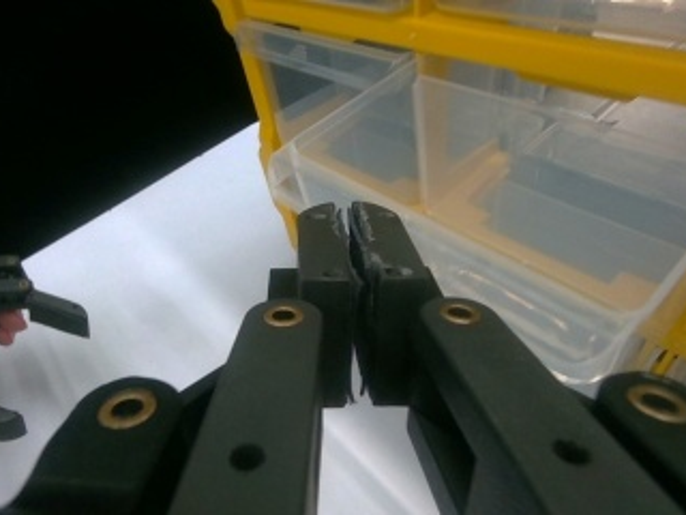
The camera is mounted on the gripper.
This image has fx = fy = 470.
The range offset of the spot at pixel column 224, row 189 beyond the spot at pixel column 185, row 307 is 11.1 cm.
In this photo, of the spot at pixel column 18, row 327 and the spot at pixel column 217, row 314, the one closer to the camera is the spot at pixel column 18, row 327.
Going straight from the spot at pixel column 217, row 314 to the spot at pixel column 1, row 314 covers 15.1 cm.
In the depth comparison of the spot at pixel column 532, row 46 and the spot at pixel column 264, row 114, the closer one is the spot at pixel column 532, row 46.
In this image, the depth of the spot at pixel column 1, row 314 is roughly 27.6 cm.
